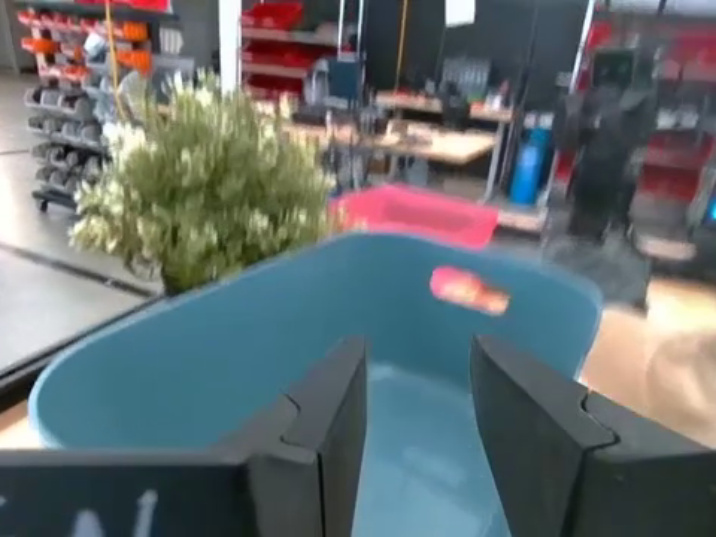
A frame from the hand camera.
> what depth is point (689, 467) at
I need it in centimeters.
4.0 cm.
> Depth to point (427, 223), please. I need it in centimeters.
75.5 cm.
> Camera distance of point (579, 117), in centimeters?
51.6 cm.
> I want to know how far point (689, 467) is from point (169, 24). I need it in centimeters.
350.2 cm.
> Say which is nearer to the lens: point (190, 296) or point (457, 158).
Point (190, 296).
